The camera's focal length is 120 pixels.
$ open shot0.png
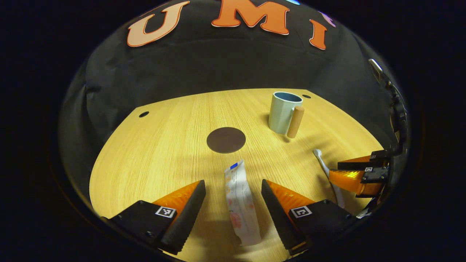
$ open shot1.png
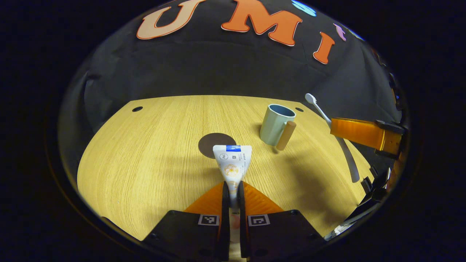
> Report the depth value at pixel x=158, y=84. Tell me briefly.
Pixel x=158, y=84 is at a depth of 46.0 cm.
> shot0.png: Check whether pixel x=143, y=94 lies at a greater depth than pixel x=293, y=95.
yes
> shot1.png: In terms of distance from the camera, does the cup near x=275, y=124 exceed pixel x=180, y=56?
no
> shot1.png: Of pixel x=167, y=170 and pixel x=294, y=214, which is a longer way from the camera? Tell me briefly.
Of the pair pixel x=167, y=170 and pixel x=294, y=214, the one farther out is pixel x=167, y=170.
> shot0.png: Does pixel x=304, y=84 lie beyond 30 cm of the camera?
yes
